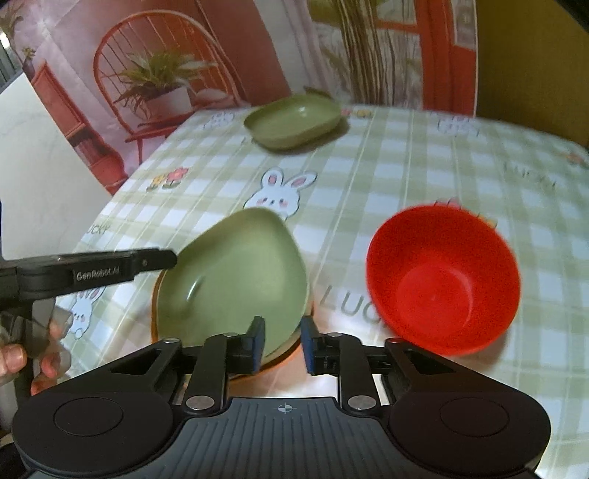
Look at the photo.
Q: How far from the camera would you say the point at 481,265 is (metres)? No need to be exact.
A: 0.18
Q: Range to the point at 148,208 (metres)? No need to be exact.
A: 0.40
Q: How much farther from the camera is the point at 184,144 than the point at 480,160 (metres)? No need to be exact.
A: 0.22
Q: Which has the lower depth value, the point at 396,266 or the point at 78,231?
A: point at 396,266
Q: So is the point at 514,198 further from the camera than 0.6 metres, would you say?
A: no
